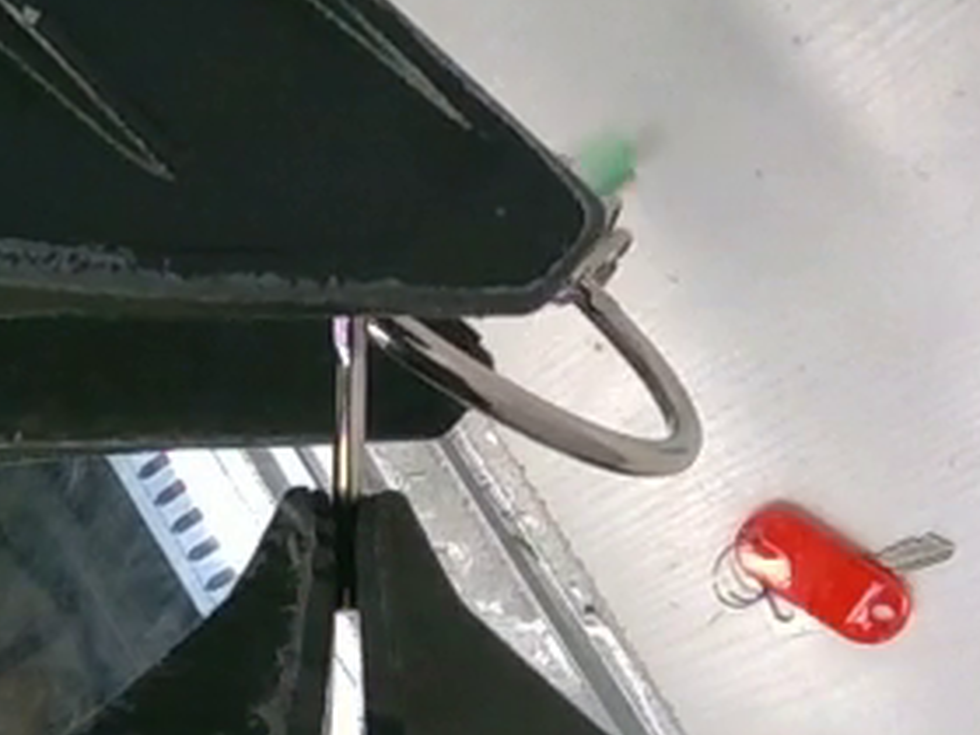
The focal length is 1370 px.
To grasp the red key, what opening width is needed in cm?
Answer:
2.3 centimeters.
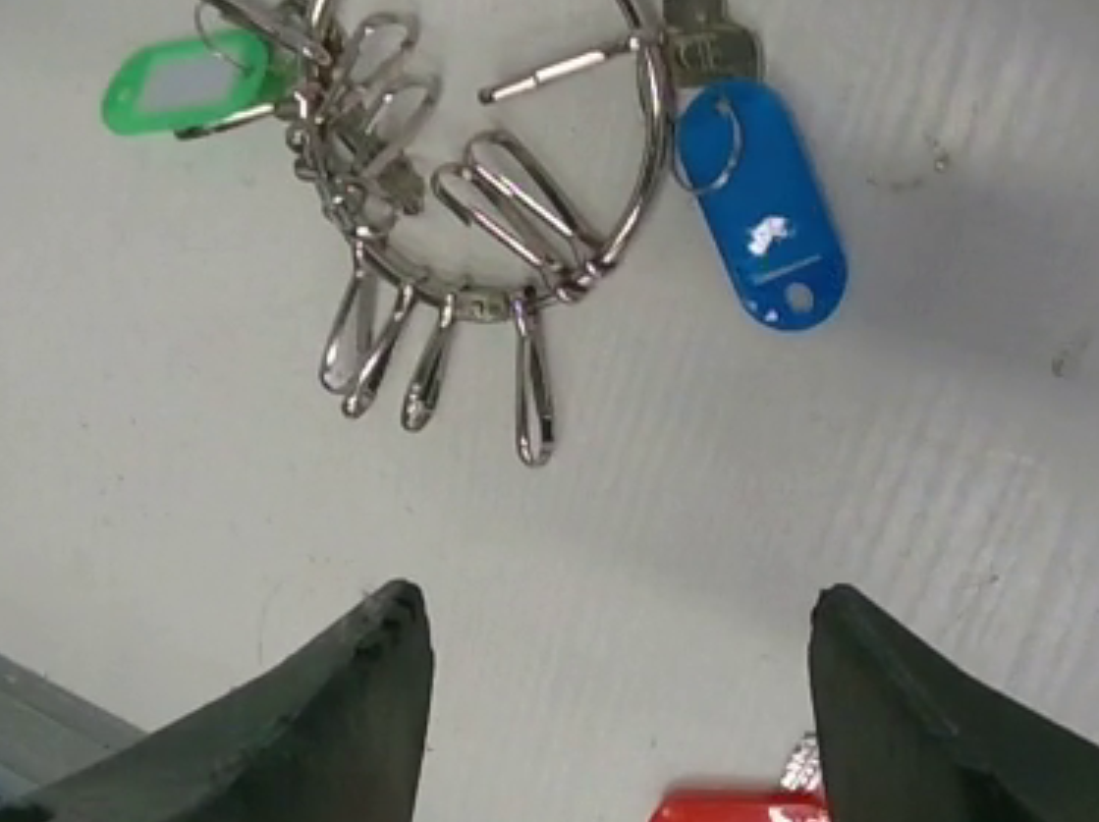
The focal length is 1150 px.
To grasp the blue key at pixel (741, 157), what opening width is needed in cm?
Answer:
2.1 centimeters.
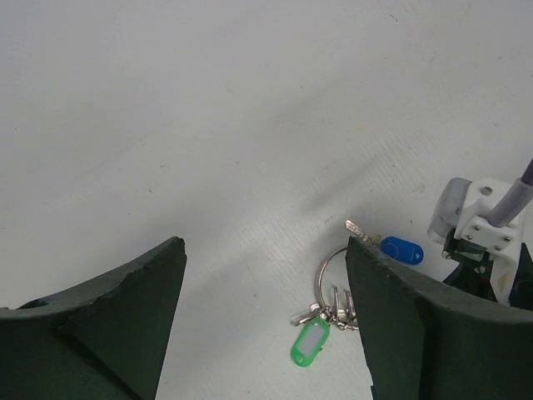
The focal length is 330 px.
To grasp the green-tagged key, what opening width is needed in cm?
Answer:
2.4 centimeters.
